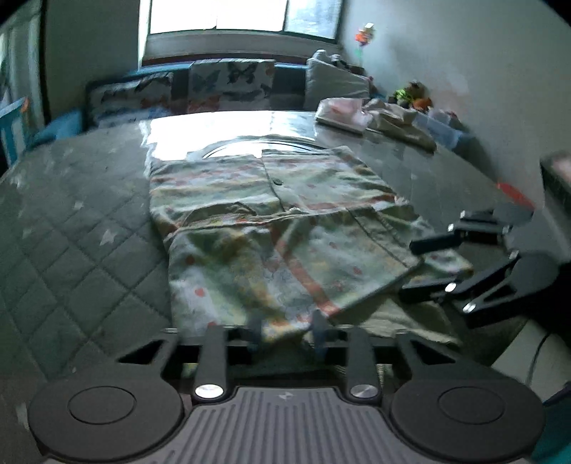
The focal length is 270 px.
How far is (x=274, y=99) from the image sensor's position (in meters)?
1.79

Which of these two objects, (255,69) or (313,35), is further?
(313,35)

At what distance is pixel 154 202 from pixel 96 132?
0.42 m

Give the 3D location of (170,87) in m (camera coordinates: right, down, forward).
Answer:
(-0.786, -1.096, 1.410)

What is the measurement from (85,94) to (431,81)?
259.8 centimetres

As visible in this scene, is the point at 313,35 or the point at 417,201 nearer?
the point at 417,201

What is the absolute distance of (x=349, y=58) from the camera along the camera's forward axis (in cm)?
229.5

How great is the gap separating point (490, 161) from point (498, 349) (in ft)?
5.87

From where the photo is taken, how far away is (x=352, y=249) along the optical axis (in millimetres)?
249

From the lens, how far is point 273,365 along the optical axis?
16.2cm

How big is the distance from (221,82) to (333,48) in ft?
5.67

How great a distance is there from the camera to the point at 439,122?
4.585 ft

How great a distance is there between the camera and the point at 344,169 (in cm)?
41.3

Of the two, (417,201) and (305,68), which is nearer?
(417,201)

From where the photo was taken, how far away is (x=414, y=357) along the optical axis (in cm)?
7.2

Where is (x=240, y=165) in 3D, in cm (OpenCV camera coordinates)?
(-6.9, -12.6, 37.4)

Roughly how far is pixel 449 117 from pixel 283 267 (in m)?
1.81

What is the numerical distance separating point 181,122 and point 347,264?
504 mm

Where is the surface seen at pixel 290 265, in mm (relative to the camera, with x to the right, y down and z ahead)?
(2, 12, 218)

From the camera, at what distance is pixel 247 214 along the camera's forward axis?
0.28 m

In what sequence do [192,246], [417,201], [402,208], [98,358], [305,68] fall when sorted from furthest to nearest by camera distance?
[305,68] → [417,201] → [402,208] → [192,246] → [98,358]

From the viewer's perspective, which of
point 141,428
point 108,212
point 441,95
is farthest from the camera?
point 441,95

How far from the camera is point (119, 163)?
0.35 metres
